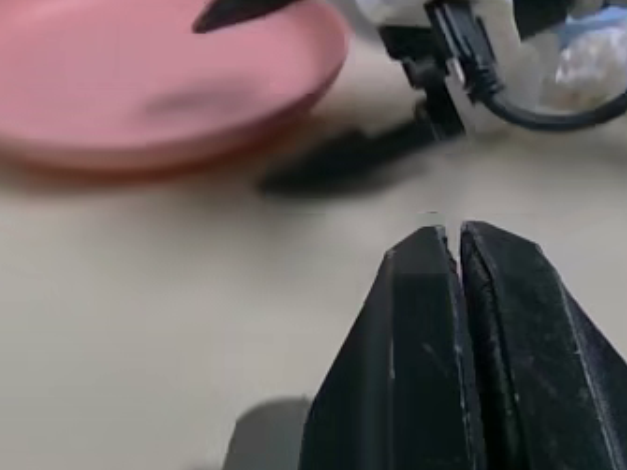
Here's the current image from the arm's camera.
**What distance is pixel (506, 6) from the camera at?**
The image puts pixel (506, 6) at a depth of 233 millimetres.

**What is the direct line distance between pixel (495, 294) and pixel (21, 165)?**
A string stretched from pixel (495, 294) to pixel (21, 165) would measure 279 millimetres.

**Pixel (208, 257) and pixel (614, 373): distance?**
Pixel (614, 373) lies at a distance from pixel (208, 257) of about 211 millimetres.

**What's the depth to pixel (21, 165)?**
In this image, the depth of pixel (21, 165) is roughly 315 millimetres.

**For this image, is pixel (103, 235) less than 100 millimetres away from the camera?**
No

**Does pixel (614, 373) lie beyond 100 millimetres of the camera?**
No

